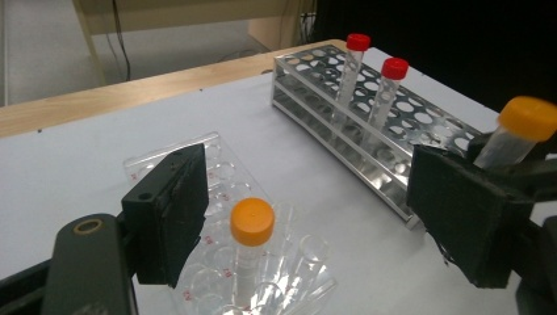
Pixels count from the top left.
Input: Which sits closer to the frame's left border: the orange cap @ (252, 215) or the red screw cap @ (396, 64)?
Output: the orange cap
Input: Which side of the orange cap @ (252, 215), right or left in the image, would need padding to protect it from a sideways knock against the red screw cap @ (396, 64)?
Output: right
